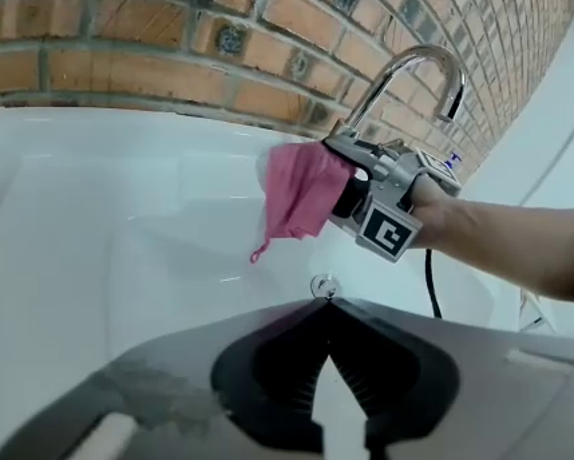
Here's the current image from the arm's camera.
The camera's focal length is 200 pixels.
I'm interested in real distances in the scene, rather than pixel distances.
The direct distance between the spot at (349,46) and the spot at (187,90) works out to 9.8 in.
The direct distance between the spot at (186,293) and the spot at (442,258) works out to 20.3 in.
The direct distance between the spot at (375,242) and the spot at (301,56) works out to 10.7 in.
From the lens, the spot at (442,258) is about 16.0 in away.
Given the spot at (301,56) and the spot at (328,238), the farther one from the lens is the spot at (328,238).
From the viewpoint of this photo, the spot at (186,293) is 9.3 in away.
